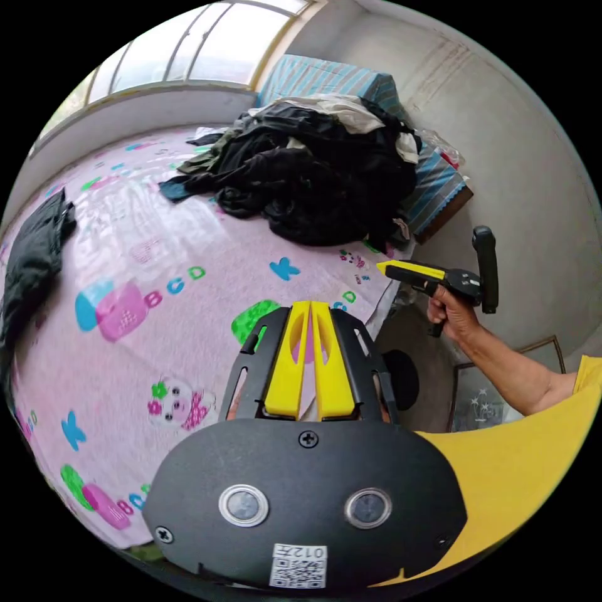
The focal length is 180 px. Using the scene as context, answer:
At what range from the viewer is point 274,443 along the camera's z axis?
0.046 metres

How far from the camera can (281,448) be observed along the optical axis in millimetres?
44
